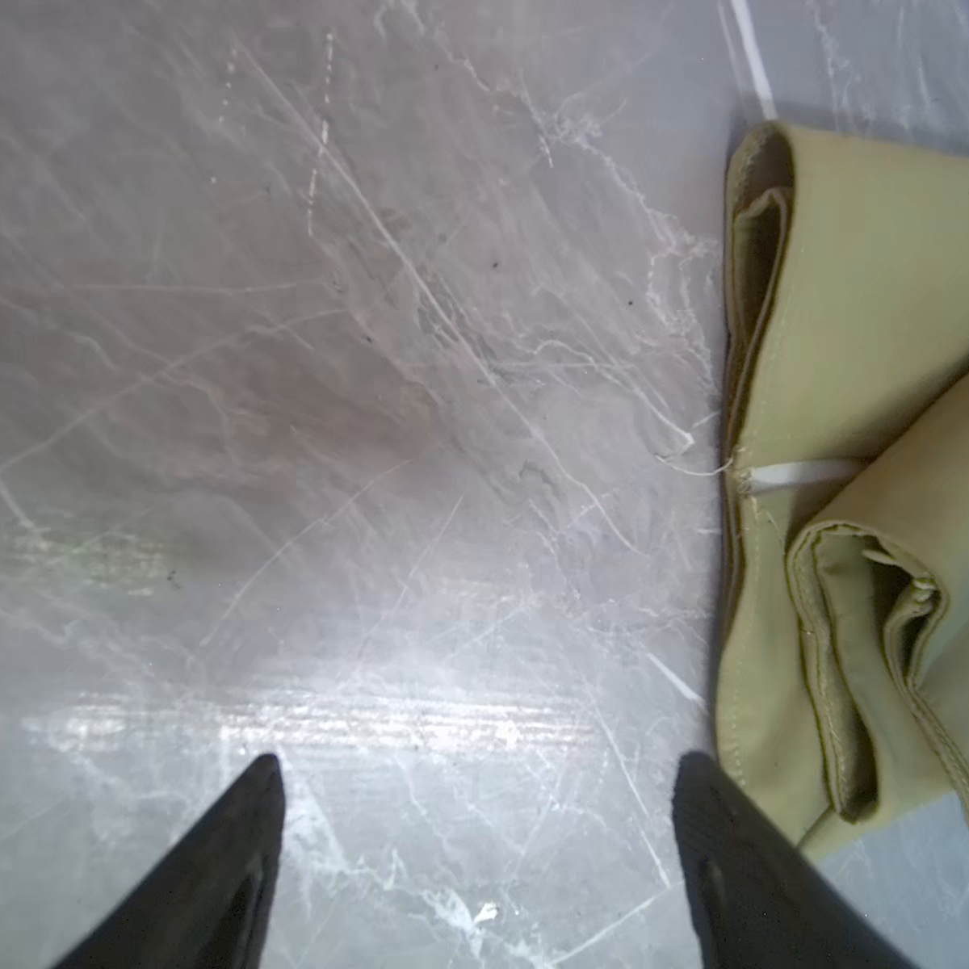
Q1. Which side of the fingers is the olive skirt at (944, 421) on, and how far over?
A1. It's 15.9 cm right.

Q2. In this camera frame, is the olive skirt at (944, 421) above or below where the gripper is pointing, i.e. should it move up or down?
A2. Camera frame says up.

Q3. Depth to the olive skirt at (944, 421), please.
A3. 18.8 cm from the camera.

